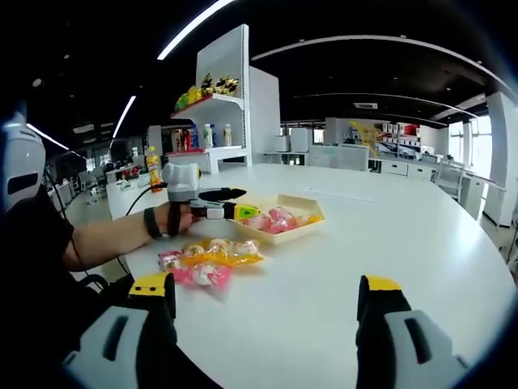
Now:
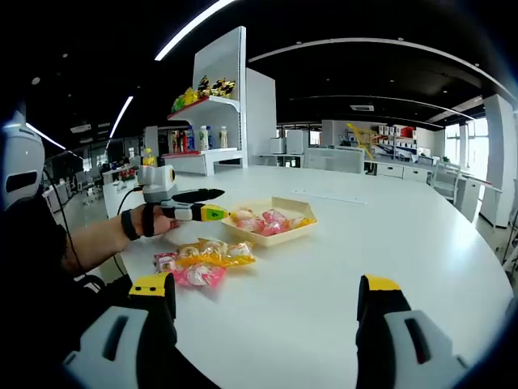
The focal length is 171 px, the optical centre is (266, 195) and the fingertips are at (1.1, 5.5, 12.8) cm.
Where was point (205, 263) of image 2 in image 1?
[211, 262]
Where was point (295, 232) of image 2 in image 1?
[302, 229]
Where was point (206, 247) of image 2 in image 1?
[212, 246]
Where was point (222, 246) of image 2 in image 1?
[228, 245]
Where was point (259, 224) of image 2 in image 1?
[265, 221]
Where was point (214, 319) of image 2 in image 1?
[219, 320]
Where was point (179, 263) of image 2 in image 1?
[184, 262]
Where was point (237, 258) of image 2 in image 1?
[244, 257]
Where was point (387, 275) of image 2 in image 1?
[388, 275]
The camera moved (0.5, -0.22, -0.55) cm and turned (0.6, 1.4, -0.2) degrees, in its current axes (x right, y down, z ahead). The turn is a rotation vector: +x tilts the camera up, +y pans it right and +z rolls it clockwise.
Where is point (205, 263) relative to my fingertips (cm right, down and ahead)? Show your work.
In image 1: (211, 262)
Lens distortion: small
Corrected for the turn = (211, 262) rotated by (-0.6, -1.4, 0.2) degrees = (206, 264)
Disparity in x = 206 − 205 = 1 px, too small to triangulate
Depth by eye ≈ 23.8 cm
Right of the camera ≈ -9.4 cm
Down from the camera ≈ 10.6 cm
From the fingertips = (right, down, depth) − fingertips = (-9.4, 10.6, 23.8) − (1.1, 5.5, 12.8) = (-10.5, 5.1, 11.0) cm
Between the fingers? no
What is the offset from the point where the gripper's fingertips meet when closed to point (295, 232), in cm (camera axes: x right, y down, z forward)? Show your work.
In image 1: (302, 229)
Lens distortion: small
Corrected for the turn = (302, 229) rotated by (-0.6, -1.4, 0.2) degrees = (298, 231)
Disparity in x = 298 − 295 = 3 px, too small to triangulate
Depth by eye ≈ 30.6 cm
Right of the camera ≈ 5.3 cm
Down from the camera ≈ 6.8 cm
From the fingertips = (right, down, depth) − fingertips = (5.3, 6.8, 30.6) − (1.1, 5.5, 12.8) = (4.2, 1.3, 17.8) cm
Between the fingers? no
